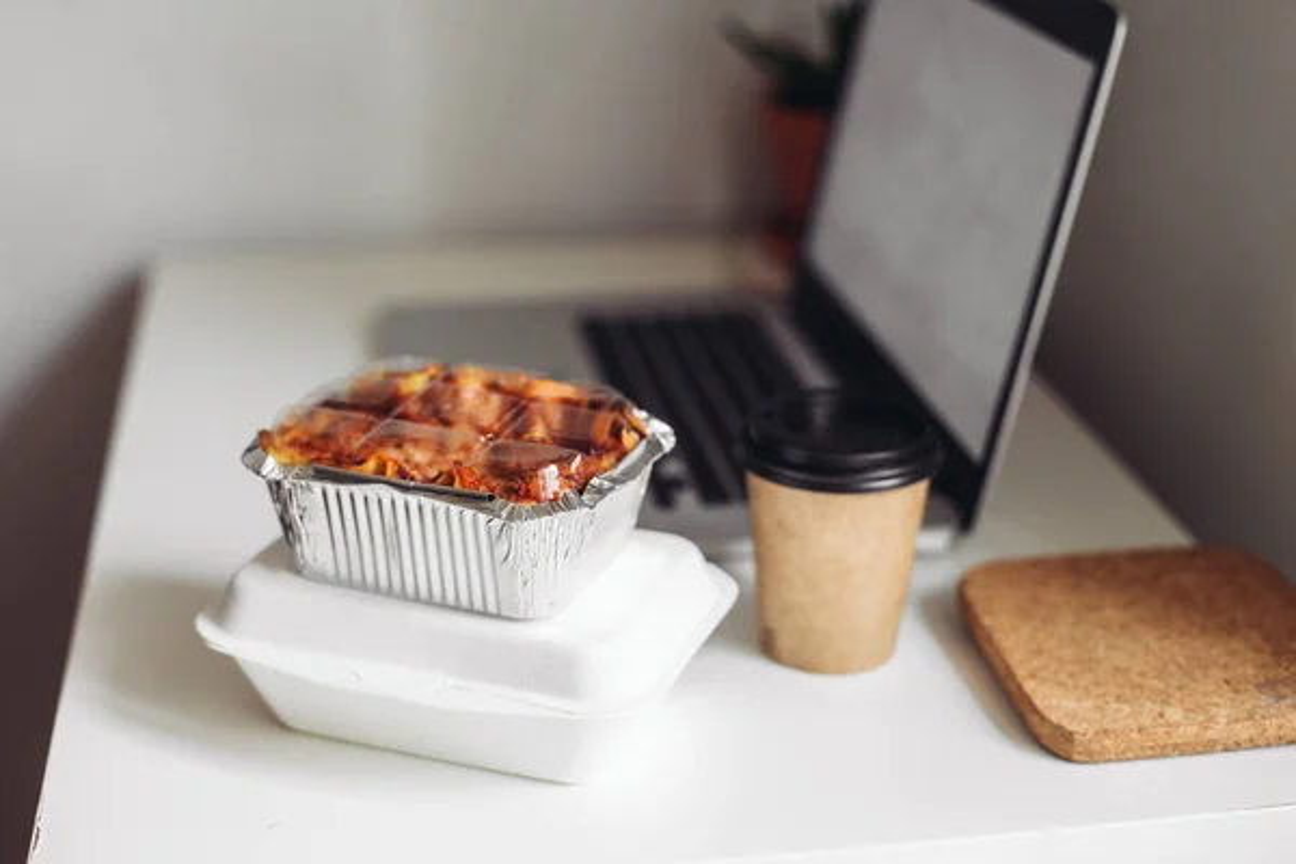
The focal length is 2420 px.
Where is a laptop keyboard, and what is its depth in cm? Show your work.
Pixel: (694, 389)
Endpoints: (653, 316), (746, 497)
Size in pixels = √((746 - 653)² + (497 - 316)²) = 203 px
True size ≈ 11.0 cm
Distance = focal length × true size / size in pixels = 2420 × 11.0 / 203 = 131.1 cm
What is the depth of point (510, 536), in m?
0.893
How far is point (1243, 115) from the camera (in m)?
1.170
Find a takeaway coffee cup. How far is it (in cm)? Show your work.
Pixel: (834, 523)
Endpoints: (826, 670), (845, 392)
Size in pixels = √((845 - 826)² + (670 - 392)²) = 279 px
True size ≈ 11.3 cm
Distance = focal length × true size / size in pixels = 2420 × 11.3 / 279 = 98.0 cm
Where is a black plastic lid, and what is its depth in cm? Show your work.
Pixel: (841, 443)
Endpoints: (744, 437), (940, 448)
Size in pixels = √((940 - 744)² + (448 - 437)²) = 196 px
True size ≈ 8.0 cm
Distance = focal length × true size / size in pixels = 2420 × 8.0 / 196 = 98.8 cm
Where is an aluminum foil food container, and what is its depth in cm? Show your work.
Pixel: (459, 530)
Endpoints: (281, 525), (627, 530)
Size in pixels = √((627 - 281)² + (530 - 525)²) = 346 px
True size ≈ 13.1 cm
Distance = focal length × true size / size in pixels = 2420 × 13.1 / 346 = 91.6 cm
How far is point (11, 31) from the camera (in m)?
1.455
